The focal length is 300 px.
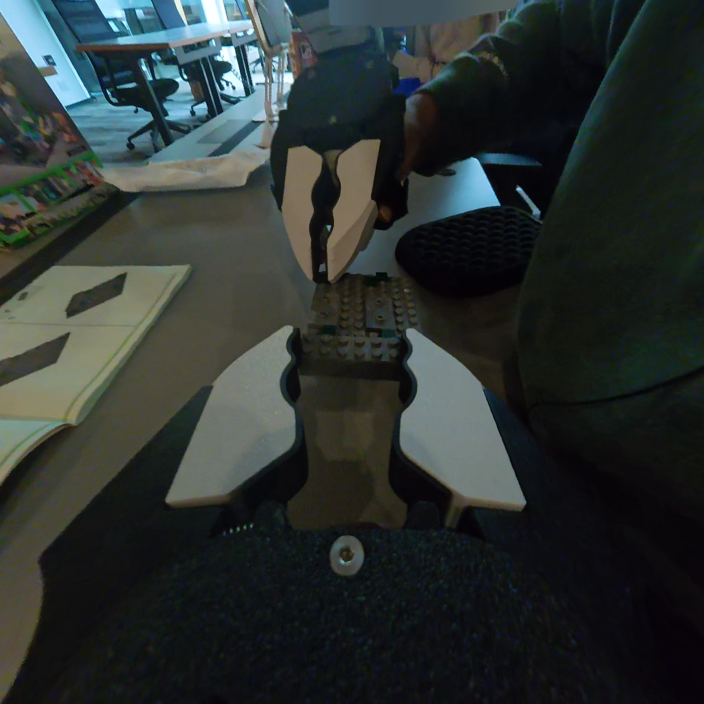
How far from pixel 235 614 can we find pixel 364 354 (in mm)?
103

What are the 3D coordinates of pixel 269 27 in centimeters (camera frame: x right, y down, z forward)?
(-22.0, -86.7, 78.9)

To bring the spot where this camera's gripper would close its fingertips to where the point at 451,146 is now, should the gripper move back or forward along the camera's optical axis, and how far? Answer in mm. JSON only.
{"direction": "forward", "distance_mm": 122}

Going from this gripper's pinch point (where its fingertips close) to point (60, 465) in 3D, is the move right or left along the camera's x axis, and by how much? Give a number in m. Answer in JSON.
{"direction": "left", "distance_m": 0.197}

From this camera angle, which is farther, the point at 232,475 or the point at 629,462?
the point at 629,462

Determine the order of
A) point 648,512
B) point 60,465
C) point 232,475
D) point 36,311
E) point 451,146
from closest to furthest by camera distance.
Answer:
point 232,475 → point 648,512 → point 60,465 → point 451,146 → point 36,311

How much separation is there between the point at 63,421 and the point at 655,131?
38.8 centimetres

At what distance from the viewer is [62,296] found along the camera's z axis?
1.046ft

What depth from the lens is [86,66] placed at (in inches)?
171.58

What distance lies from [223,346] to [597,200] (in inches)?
11.06

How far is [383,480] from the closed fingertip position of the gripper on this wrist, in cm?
10.2

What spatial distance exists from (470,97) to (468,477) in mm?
308

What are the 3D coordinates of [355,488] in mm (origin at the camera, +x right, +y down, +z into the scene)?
(2, 85, 184)

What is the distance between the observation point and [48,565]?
16.1cm

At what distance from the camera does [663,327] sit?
12.6 centimetres

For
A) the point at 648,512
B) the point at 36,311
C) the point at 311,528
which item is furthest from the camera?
the point at 36,311

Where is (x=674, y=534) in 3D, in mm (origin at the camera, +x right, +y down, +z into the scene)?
(137, 77, 125)

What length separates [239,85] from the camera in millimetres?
3985

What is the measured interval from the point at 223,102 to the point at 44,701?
16.825 ft

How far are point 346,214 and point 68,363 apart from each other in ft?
0.876

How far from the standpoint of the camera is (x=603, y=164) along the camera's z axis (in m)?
0.158

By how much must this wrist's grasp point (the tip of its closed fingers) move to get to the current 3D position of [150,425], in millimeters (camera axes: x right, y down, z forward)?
(-147, 63, 74)

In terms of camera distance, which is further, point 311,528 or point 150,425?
point 150,425

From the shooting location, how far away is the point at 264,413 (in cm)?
8.2

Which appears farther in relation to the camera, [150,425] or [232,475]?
[150,425]

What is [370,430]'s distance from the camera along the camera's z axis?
209 mm

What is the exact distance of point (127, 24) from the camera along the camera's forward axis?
3926mm
